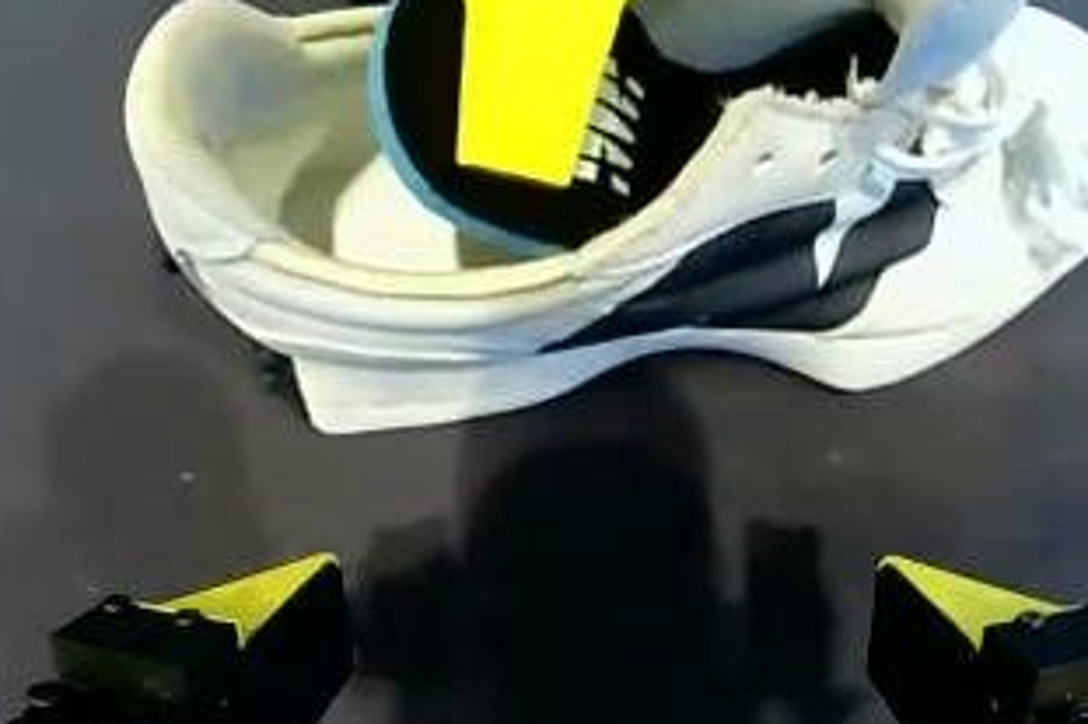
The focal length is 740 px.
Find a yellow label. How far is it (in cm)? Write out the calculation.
Location: (519, 61)
Endpoints: (463, 34), (599, 81)
Size in the image = sqrt((599 - 463)^2 + (81 - 34)^2) = 144 px
Actual size: about 2.4 cm
Distance = focal length * actual size / size in the image = 740 * 2.4 / 144 = 12.3 cm
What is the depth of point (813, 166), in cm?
12.3
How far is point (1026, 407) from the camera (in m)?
0.212
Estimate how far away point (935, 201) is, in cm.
16.1
